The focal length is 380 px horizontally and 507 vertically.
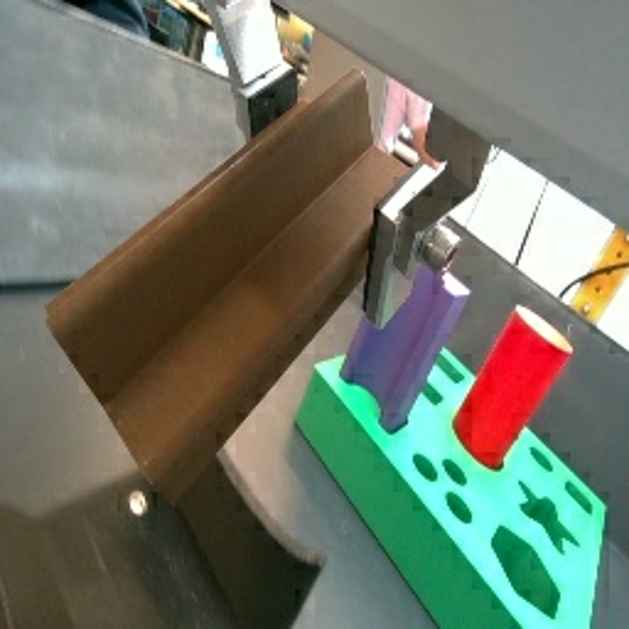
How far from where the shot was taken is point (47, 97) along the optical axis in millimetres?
347

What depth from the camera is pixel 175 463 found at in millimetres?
98

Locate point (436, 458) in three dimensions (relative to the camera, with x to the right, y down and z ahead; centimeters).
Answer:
(10.6, 8.9, 31.5)

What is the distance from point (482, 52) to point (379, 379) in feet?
0.924

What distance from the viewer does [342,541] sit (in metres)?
0.285

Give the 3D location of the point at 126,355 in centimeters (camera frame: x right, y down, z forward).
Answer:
(-4.9, 0.8, 10.3)

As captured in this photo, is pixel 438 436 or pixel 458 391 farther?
pixel 458 391

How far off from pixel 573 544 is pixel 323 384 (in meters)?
0.230

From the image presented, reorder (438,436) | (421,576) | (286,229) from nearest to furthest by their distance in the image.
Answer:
1. (286,229)
2. (421,576)
3. (438,436)

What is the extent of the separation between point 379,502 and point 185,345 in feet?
0.755

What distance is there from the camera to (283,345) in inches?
4.56

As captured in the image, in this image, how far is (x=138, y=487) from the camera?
23.6cm

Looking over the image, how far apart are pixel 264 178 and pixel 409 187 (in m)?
0.044

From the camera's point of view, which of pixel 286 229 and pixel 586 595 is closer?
pixel 286 229

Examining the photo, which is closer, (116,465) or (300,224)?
(300,224)

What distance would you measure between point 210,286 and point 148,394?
0.095ft

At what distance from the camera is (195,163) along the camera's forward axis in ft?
1.516

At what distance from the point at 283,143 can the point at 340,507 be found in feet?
0.803

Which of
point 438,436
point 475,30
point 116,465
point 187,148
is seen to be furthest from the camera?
point 187,148

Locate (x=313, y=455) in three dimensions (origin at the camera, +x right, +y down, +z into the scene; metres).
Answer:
(0.005, 0.092, 0.333)

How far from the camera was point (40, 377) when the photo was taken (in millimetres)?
267

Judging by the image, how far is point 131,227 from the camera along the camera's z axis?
1.268 ft

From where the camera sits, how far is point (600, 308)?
499 millimetres
